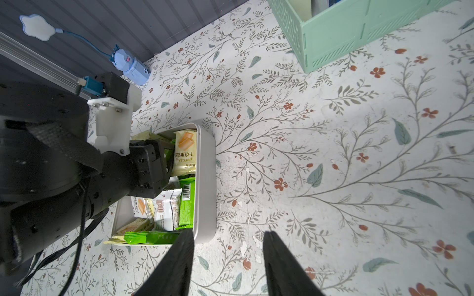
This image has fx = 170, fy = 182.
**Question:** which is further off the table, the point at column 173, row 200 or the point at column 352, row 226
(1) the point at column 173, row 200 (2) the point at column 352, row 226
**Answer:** 1

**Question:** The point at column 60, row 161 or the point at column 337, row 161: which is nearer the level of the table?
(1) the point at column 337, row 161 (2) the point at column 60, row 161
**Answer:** 1

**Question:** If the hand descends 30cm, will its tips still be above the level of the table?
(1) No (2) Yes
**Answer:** 1

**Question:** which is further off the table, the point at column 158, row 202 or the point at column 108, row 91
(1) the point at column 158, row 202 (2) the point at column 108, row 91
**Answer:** 2

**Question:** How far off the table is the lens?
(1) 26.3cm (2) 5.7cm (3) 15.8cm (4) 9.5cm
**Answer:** 1

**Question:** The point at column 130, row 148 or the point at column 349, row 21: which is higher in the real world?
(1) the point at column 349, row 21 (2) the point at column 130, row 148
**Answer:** 2

